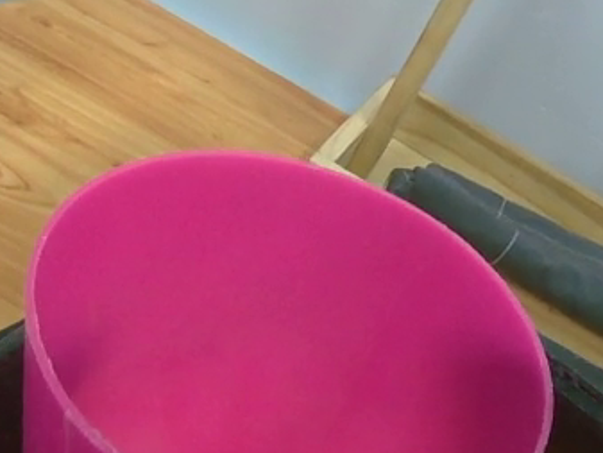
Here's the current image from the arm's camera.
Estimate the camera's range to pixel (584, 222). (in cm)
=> 61.0 centimetres
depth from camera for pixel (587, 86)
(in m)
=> 0.612 metres
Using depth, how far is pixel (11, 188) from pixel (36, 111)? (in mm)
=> 87 millimetres
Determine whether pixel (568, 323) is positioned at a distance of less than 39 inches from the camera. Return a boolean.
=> true
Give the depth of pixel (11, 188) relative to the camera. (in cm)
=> 37.1 centimetres
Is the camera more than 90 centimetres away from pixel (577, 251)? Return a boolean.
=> false
